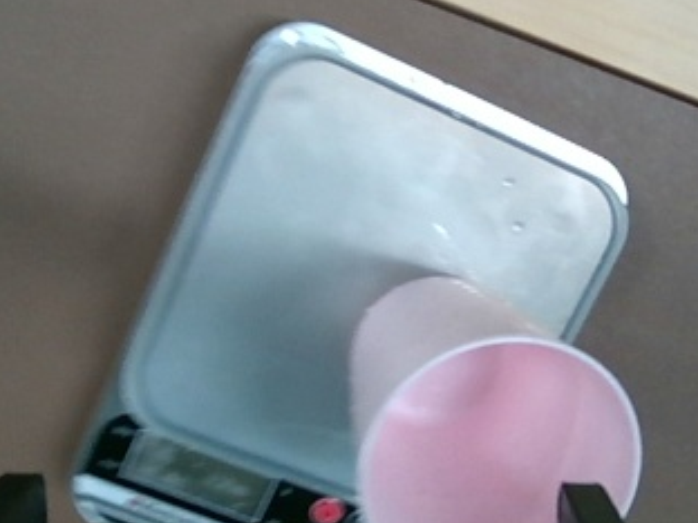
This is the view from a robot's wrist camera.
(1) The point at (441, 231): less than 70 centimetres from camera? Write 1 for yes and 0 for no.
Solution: 1
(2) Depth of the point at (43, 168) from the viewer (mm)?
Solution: 317 millimetres
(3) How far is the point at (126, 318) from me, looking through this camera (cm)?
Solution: 33.5 centimetres
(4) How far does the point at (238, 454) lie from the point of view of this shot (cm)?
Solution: 31.4 centimetres
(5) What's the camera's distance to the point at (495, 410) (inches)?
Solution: 11.4 inches
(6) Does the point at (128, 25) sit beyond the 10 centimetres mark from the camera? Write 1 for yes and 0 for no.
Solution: 1
